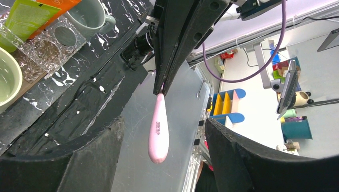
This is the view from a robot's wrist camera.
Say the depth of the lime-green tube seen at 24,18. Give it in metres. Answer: 0.222 m
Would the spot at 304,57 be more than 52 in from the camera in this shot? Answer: yes
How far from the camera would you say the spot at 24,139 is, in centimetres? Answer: 31.0 cm
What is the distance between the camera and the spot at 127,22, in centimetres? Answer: 59.0 cm
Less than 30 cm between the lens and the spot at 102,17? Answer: no
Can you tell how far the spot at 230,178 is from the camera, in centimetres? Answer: 8.6 cm
